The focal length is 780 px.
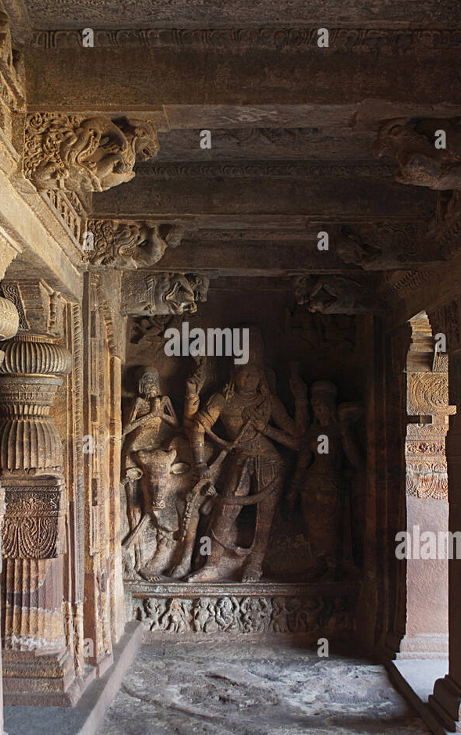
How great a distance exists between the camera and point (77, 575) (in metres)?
6.43

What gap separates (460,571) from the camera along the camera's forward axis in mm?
5973

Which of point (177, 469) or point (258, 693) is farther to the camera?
point (177, 469)

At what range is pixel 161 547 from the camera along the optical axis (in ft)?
30.8

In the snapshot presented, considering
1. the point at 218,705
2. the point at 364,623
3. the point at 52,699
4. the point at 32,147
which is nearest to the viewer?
the point at 32,147

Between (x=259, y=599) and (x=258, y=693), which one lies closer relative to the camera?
(x=258, y=693)

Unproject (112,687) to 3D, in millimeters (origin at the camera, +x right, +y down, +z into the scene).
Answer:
(-1020, 2767, 6702)

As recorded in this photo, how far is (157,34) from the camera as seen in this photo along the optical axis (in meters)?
4.03

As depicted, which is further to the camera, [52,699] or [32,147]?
[52,699]

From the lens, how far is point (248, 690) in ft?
23.9

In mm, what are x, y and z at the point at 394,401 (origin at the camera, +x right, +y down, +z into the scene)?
(1772, 369, 8522)

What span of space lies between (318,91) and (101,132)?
115cm

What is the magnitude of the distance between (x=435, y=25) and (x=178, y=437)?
645 centimetres

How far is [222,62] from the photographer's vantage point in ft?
13.4

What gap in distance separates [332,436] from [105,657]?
3.89 m

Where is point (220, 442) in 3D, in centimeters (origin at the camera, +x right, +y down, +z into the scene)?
(-12, 92, 951)

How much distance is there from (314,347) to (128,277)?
2807mm

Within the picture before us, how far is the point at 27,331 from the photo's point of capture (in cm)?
580

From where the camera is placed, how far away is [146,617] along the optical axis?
908 cm

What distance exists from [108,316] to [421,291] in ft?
9.57

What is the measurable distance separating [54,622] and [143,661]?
248cm

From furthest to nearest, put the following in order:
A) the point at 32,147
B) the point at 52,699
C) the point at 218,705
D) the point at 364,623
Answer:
the point at 364,623
the point at 218,705
the point at 52,699
the point at 32,147

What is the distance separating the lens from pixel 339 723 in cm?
637
